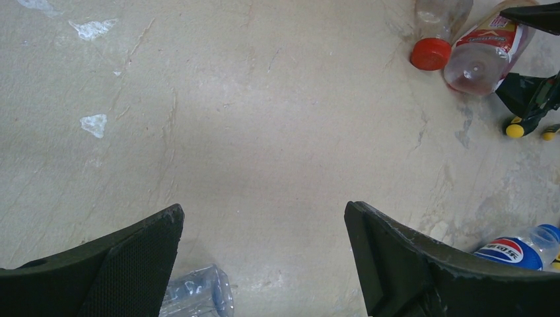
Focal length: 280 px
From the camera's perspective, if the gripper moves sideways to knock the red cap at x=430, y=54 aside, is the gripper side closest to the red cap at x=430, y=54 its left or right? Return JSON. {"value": "right"}
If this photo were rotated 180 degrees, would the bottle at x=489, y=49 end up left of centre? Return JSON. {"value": "yes"}
